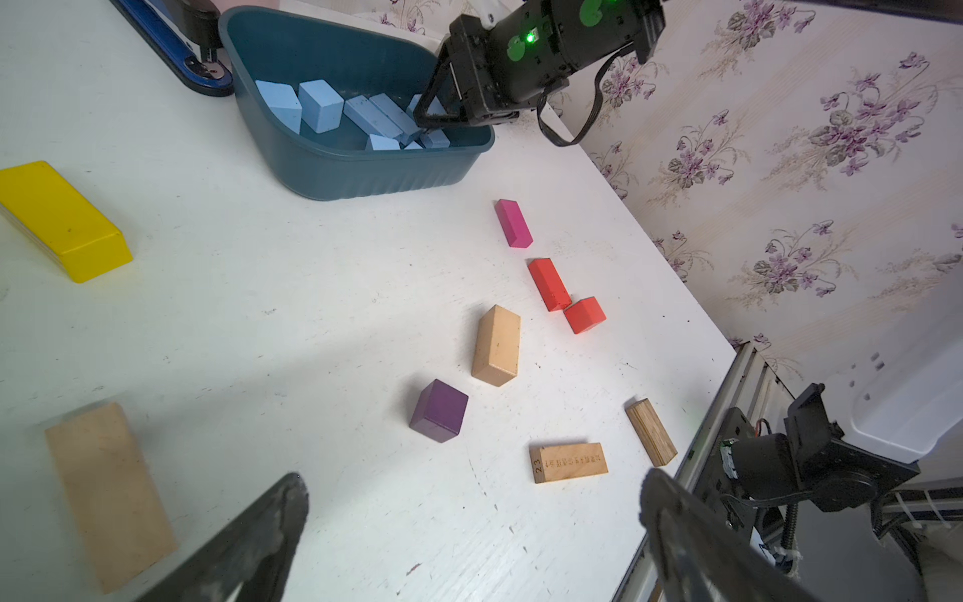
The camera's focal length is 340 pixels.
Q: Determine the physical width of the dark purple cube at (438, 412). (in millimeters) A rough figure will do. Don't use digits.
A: thirty-five millimetres
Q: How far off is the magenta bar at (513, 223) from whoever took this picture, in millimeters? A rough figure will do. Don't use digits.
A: four hundred fifteen millimetres
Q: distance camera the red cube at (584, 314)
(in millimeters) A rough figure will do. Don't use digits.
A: three hundred eighty-two millimetres
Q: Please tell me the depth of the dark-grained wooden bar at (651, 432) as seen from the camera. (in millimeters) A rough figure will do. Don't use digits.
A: three hundred fifty-eight millimetres
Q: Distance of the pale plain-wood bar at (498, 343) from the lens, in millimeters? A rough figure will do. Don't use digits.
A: two hundred ninety-two millimetres
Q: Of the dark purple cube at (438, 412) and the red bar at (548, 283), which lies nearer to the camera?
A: the dark purple cube
